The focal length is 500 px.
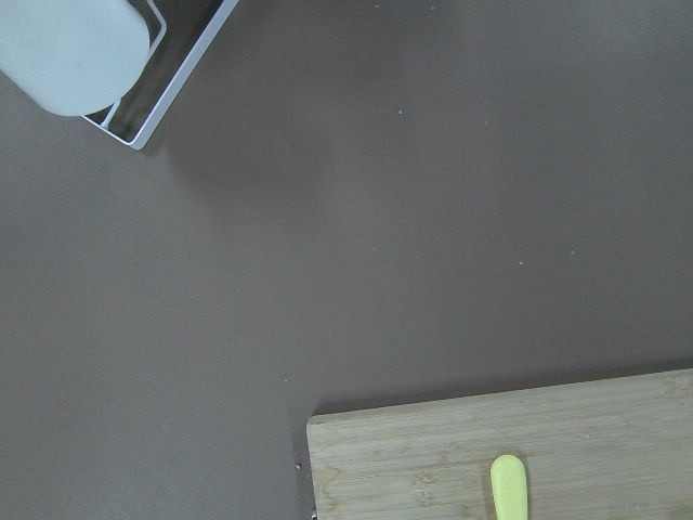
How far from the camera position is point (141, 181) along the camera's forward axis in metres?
0.363

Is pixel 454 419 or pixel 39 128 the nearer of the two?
pixel 454 419

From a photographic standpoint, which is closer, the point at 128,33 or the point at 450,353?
the point at 128,33

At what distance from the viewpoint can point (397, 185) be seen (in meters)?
0.355

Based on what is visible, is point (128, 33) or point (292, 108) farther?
point (292, 108)

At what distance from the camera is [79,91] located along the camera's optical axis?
10.15 inches

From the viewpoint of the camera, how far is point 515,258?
350mm

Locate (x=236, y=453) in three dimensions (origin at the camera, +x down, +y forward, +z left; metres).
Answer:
(0.133, 0.353, 0.077)

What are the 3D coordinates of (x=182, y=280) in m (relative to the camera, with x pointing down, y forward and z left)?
(0.012, 0.359, 0.117)

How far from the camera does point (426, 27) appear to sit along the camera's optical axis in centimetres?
35.8

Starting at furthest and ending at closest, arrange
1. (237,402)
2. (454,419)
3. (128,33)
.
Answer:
1. (237,402)
2. (454,419)
3. (128,33)

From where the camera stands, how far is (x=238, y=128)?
361 millimetres

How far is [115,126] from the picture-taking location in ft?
1.171

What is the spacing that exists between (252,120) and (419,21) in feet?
0.454

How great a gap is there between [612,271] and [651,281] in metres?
0.027

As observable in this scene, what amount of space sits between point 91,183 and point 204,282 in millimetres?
110

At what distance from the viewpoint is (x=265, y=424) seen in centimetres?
35.3

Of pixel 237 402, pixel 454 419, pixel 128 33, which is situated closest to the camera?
pixel 128 33

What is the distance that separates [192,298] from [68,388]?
110 millimetres

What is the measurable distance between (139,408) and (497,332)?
258mm

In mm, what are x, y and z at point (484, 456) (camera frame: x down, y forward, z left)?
(127, 330, -90)

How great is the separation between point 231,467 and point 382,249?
0.186m

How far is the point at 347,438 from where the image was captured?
0.334 m
